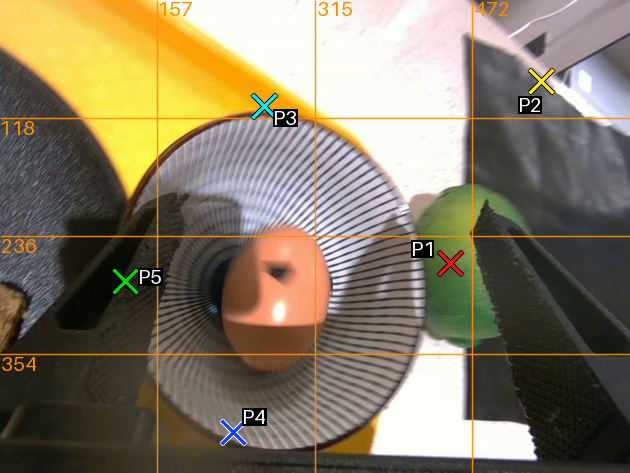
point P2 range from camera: 38.0 cm.
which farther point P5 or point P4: Point P4.
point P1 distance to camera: 20.9 cm.
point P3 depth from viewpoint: 22.0 cm.
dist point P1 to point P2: 26.2 cm.
